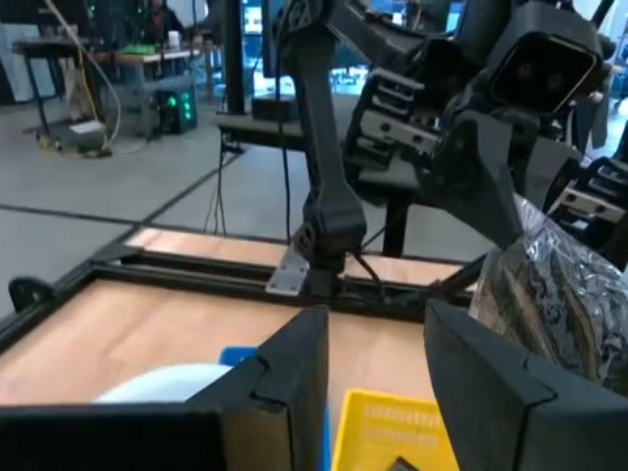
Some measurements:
Operator: Sideways adjustment for the yellow basket located at [390, 431]?
(A) left 4.4 cm
(B) right 4.4 cm
Robot: B
Operator: 30 cm forward along the gripper axis — would that still leave it short of the yellow basket located at [390, 431]?
(A) Yes
(B) No
Robot: B
Operator: Up-down offset from the TCP line to the yellow basket located at [390, 431], per the wrist camera?
(A) up 26.1 cm
(B) down 26.1 cm
Robot: B
